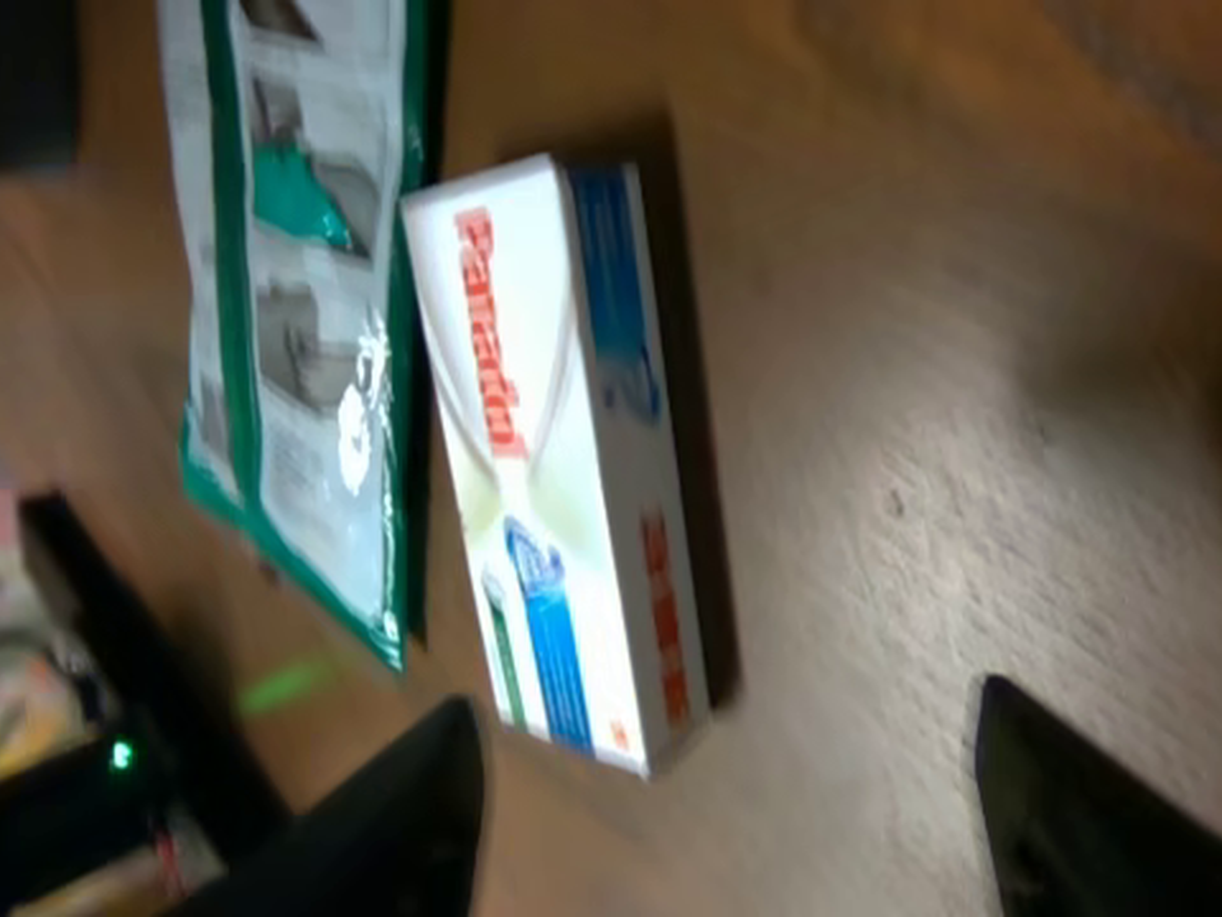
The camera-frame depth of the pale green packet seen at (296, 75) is 0.198 metres.
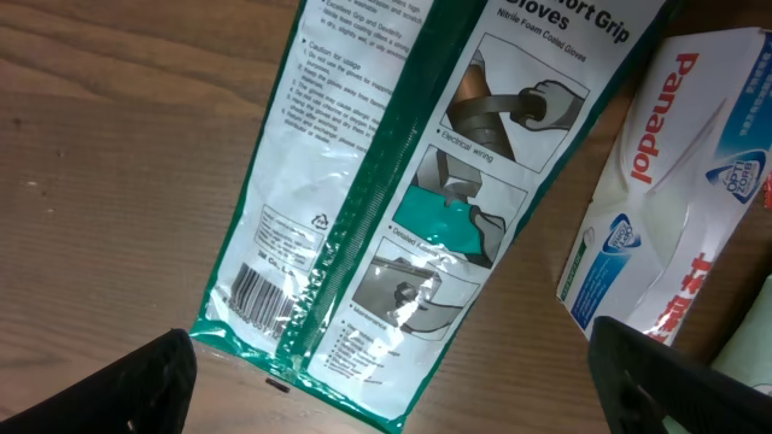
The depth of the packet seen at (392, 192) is 0.178 metres.
